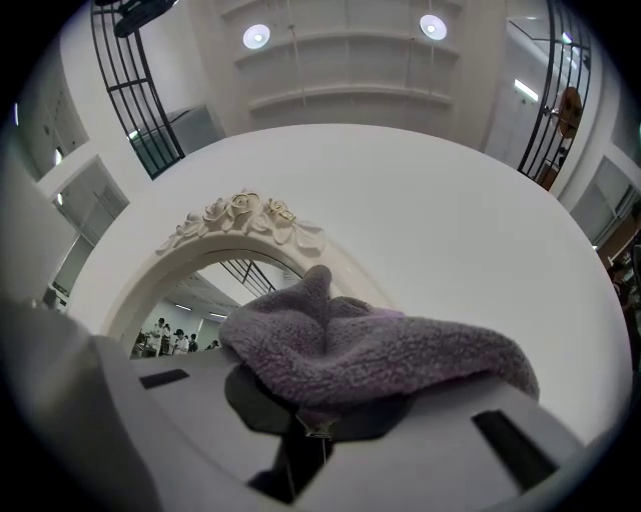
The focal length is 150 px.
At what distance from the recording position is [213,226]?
0.652ft

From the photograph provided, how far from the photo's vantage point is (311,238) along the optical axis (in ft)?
0.52

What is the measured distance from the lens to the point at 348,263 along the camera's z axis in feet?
0.44

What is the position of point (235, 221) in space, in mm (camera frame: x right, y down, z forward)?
(-121, -47, 191)

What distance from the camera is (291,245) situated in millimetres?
160

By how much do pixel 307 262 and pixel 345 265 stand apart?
0.04 m

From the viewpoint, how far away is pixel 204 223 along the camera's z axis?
20.1 cm

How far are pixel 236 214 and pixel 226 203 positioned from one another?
0.04 meters

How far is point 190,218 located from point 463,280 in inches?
14.47

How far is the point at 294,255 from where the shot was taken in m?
0.15

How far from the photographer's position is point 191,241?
0.20 meters

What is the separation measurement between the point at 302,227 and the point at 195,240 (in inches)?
7.08

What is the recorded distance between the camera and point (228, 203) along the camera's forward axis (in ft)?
0.66

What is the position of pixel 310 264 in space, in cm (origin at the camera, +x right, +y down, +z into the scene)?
(-1.1, 0.9, 14.3)

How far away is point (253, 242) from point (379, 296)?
16.0 cm

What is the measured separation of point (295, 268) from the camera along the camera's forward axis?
0.15m

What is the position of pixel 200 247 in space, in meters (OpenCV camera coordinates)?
(-0.194, -0.012, 0.203)
